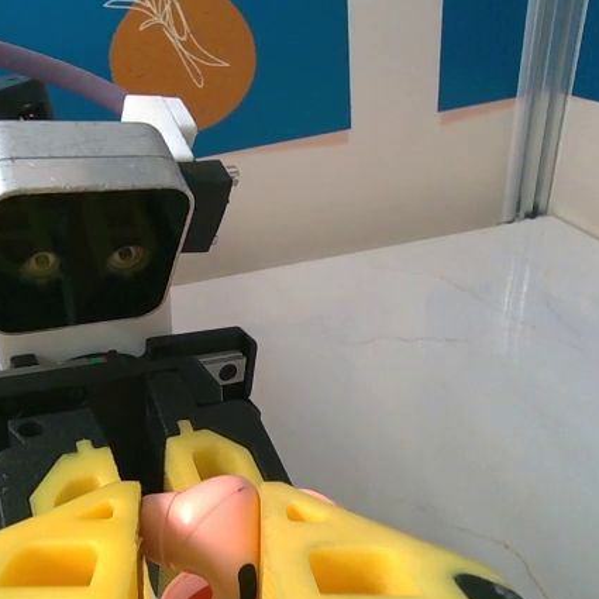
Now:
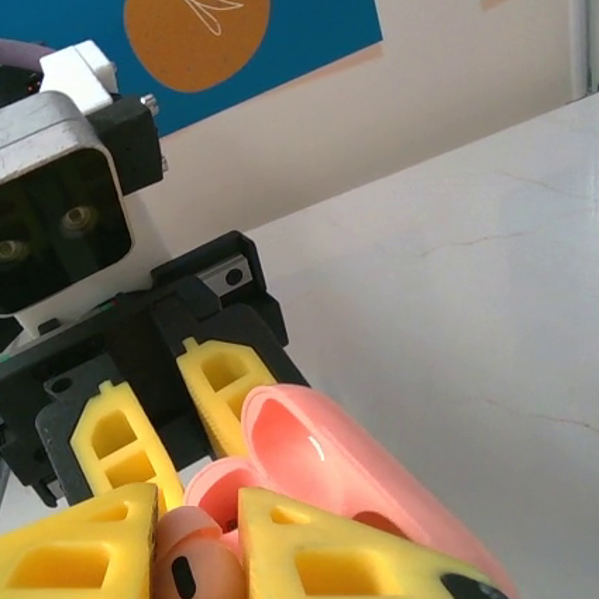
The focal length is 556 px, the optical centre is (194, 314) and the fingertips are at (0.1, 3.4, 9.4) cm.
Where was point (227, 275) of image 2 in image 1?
[222, 368]
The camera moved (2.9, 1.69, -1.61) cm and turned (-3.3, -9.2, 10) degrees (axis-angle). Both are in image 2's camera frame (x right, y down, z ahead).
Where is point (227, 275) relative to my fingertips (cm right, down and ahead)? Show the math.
Match in image 1: (222, 368)
Lens distortion: small
Without the rotation = (222, 368) rotated by (3.3, 9.2, -10) degrees = (319, 323)
Parallax in x = 319 - 227 = 92 px
Pixels from centre = 319 - 194 = 125 px
Depth = (focal length · move right - pixels from centre · move ahead) / parallax = (556 · 2.9 - 125 · (-1.61)) / 92 = (1612.4 - (-201.25)) / 92 = 1813.65 / 92 = 19.7 cm
Right of the camera = (x - centre x) · depth / focal length = (227 - 194) · 19.7 / 556 = 1.2 cm
Down from the camera = (y - centre y) · depth / focal length = (275 - 314) · 19.7 / 556 = -1.4 cm
From the fingertips = (right, down, depth) - fingertips = (1.2, -1.4, 19.7) - (0.1, 3.4, 9.4) = (1.1, -4.8, 10.3) cm
Between the fingers? no
